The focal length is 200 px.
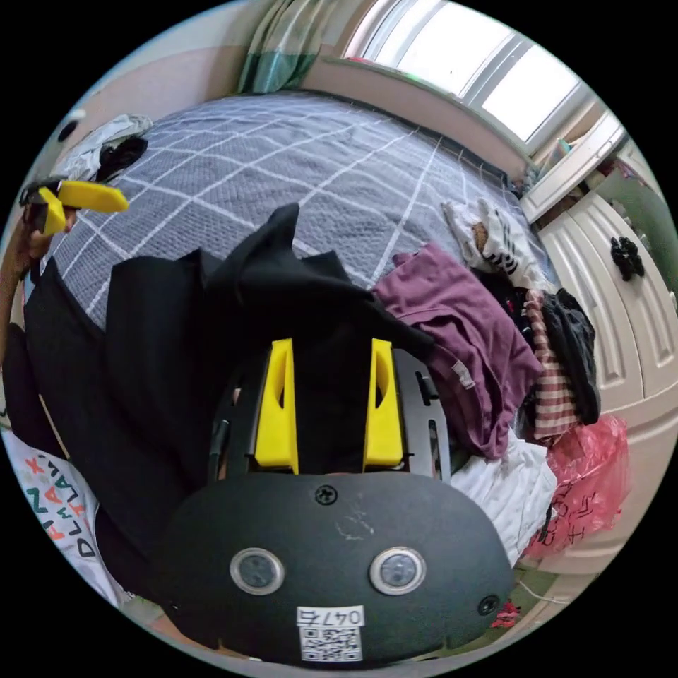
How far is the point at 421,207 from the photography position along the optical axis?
0.418 meters

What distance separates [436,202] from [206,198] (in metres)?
0.588

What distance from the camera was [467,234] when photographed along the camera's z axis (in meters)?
0.399

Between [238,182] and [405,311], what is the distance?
1.390 feet

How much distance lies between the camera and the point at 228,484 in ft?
0.146

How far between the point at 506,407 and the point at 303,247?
1.366 feet

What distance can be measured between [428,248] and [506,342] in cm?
19.7

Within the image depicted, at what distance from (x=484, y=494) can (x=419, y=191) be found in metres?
0.704

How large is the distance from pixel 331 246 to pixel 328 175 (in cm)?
25.2

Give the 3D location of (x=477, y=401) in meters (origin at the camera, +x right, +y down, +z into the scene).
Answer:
(0.170, 0.072, 0.208)

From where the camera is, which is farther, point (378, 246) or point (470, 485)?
point (378, 246)

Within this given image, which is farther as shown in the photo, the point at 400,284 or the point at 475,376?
the point at 400,284

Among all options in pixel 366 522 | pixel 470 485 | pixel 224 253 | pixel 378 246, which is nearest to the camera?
pixel 366 522

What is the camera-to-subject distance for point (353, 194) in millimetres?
367

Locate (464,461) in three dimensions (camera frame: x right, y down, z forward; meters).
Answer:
(0.180, 0.171, 0.227)

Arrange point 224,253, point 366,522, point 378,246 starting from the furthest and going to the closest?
point 378,246 → point 224,253 → point 366,522

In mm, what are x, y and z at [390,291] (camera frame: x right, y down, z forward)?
(66, -70, 254)

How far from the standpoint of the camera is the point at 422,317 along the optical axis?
0.236 m

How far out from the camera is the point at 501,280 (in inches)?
14.80

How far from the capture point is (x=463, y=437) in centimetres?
22.6

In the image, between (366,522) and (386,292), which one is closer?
(366,522)

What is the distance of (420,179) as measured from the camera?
19.52 inches

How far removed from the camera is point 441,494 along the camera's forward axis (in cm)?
4.4
